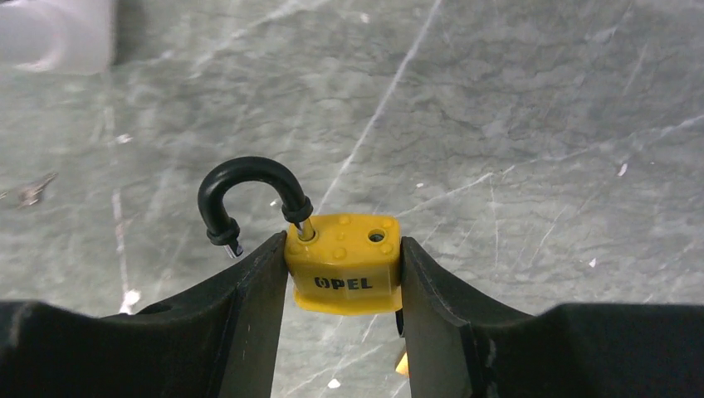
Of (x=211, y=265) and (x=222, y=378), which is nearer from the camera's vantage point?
(x=222, y=378)

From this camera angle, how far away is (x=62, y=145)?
24.6 centimetres

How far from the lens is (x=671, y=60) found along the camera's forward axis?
20.8 cm

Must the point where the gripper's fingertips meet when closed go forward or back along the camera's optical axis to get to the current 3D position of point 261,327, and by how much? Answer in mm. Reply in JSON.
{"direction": "back", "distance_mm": 48}

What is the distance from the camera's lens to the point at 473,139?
229mm

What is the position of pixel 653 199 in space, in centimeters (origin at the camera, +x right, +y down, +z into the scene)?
(19.4, 0.1, 23.3)

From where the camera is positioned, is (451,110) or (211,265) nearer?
(451,110)

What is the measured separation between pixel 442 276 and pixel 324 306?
0.205 ft

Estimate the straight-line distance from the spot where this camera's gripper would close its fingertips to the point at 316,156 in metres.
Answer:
0.102

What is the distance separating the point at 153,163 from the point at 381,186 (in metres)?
0.157

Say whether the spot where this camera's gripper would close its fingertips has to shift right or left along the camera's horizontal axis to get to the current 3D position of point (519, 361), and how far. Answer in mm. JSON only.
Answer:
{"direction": "right", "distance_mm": 25}

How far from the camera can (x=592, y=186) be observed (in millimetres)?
233

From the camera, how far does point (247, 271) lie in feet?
0.329

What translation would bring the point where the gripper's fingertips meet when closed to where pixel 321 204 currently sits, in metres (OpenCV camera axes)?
(-0.020, -0.014, 0.099)

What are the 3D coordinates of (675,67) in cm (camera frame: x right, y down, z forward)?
(18.6, -7.6, 20.9)

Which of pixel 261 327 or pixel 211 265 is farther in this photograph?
pixel 211 265

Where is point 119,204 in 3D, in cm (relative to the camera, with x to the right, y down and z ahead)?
(-17.2, 0.5, 25.7)

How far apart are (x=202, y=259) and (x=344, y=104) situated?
15.4cm

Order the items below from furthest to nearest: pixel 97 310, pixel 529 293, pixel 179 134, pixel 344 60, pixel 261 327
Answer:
1. pixel 97 310
2. pixel 529 293
3. pixel 179 134
4. pixel 344 60
5. pixel 261 327

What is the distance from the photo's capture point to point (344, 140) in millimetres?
234

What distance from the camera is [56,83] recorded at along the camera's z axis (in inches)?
9.18

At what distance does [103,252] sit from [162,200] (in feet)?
0.227

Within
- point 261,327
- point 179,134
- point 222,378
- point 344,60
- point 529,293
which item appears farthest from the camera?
point 529,293

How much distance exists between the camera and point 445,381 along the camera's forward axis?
0.066 meters

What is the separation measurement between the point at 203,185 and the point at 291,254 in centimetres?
4.0

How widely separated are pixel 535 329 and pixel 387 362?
0.273 m

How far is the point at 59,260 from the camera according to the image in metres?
0.275
